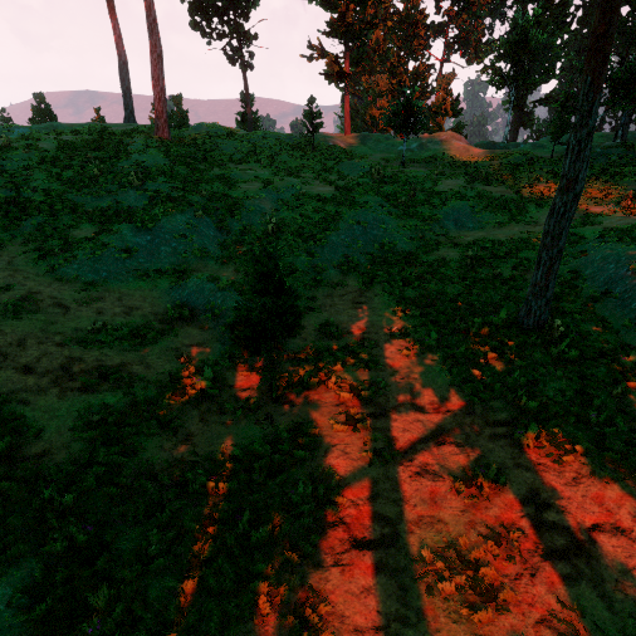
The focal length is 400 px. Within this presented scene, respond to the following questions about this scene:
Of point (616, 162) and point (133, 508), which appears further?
point (616, 162)

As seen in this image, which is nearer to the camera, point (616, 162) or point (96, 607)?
point (96, 607)

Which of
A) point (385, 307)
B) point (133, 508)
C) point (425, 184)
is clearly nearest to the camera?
point (133, 508)

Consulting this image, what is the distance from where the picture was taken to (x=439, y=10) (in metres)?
50.8

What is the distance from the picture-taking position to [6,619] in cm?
491

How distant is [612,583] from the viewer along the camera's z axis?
5.57m

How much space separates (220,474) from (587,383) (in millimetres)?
8674

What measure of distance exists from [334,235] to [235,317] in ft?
34.8

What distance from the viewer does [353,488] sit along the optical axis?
7.10m

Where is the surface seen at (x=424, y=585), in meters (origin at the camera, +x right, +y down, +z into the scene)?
(1.56, 3.93, 5.60)

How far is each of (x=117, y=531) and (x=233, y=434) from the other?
2.66 meters

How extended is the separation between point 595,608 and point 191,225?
16639 millimetres

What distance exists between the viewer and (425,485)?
722 cm

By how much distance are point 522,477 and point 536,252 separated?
37.1 ft

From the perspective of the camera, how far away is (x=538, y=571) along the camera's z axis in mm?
5752

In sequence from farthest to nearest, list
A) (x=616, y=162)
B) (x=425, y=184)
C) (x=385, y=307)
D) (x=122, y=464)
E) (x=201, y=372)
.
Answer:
(x=616, y=162) > (x=425, y=184) > (x=385, y=307) > (x=201, y=372) > (x=122, y=464)

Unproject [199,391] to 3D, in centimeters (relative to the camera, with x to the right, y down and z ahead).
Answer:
(-274, 173, 944)

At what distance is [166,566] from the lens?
5.78 metres

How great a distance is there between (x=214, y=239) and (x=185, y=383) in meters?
9.00

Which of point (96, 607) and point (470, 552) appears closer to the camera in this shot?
point (96, 607)

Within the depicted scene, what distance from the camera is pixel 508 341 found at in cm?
1107

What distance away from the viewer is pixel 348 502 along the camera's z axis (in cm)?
684

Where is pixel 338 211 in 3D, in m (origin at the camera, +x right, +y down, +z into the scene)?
(1.03, -4.99, 19.41)
